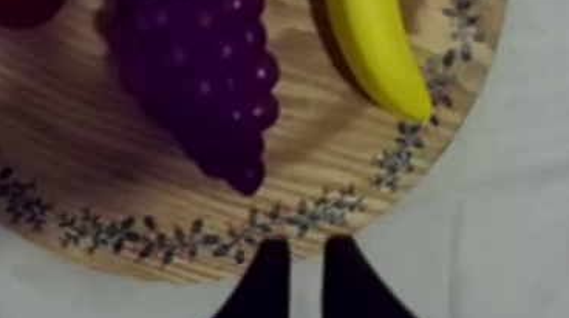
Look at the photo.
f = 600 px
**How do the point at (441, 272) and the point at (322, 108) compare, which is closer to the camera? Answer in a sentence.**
Between the point at (441, 272) and the point at (322, 108), the one that comes first in depth is the point at (322, 108).

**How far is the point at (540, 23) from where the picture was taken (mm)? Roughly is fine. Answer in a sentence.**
In this image, the depth of the point at (540, 23) is roughly 318 millimeters.

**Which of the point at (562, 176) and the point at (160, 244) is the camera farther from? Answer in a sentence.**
Of the two, the point at (562, 176) and the point at (160, 244), the farther is the point at (562, 176).

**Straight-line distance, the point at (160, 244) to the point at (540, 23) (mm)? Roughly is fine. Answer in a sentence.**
The point at (540, 23) lies at a distance from the point at (160, 244) of about 244 millimeters.

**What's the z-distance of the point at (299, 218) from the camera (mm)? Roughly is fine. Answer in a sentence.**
The point at (299, 218) appears at a camera distance of 310 millimeters.

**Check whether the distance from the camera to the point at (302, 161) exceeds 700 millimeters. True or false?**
false

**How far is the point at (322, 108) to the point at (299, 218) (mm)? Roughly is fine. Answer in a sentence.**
The point at (299, 218) lies at a distance from the point at (322, 108) of about 58 millimeters.

